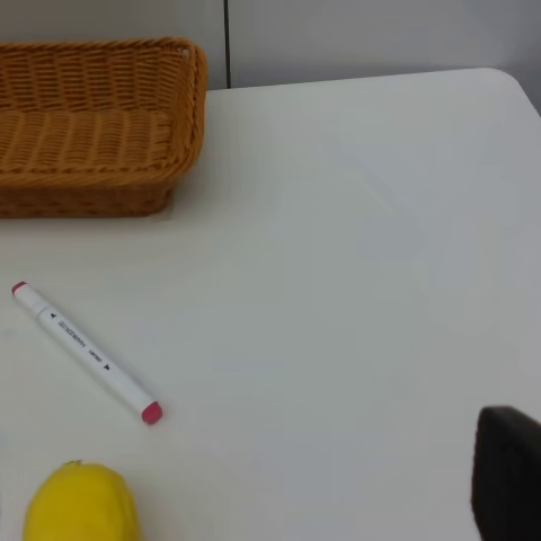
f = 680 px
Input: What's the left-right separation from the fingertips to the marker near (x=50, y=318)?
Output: 4.4 in left
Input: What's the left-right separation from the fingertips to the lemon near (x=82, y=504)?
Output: 2.6 in left
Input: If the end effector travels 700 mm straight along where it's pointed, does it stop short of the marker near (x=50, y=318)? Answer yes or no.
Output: no
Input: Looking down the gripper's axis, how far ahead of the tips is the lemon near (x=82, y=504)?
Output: 6.7 in
